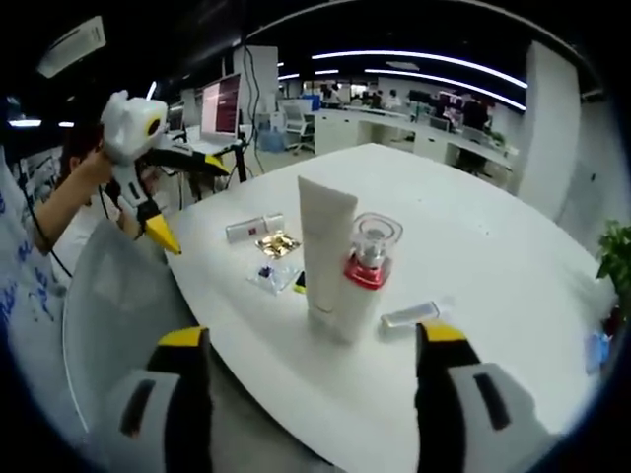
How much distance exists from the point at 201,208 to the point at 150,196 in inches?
14.56

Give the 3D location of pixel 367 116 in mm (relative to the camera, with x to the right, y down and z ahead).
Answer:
(799, -1772, 2654)

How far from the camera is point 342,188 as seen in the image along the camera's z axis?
58.6cm

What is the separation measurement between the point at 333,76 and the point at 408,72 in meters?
2.055

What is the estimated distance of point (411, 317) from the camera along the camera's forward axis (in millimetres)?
232

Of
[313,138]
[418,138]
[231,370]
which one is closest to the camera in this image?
[231,370]

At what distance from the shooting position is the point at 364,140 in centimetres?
260.2

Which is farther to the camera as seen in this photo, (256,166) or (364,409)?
(256,166)

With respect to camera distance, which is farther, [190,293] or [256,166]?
[256,166]

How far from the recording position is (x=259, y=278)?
325mm

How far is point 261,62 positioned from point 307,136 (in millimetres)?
2422

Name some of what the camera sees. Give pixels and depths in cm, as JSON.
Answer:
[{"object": "white tube", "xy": [325, 246], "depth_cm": 18.4}, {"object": "red-collared bottle", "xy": [368, 276], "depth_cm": 16.5}, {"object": "white table", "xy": [473, 246], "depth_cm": 37.1}]

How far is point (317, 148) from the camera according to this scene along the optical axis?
9.876ft

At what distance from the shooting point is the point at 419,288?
0.980 ft

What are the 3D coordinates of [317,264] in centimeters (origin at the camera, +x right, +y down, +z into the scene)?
(0.4, 2.8, 20.1)

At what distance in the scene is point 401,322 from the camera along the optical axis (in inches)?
9.00

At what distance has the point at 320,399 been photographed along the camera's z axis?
0.178 m

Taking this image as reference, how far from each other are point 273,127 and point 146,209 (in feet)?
12.268
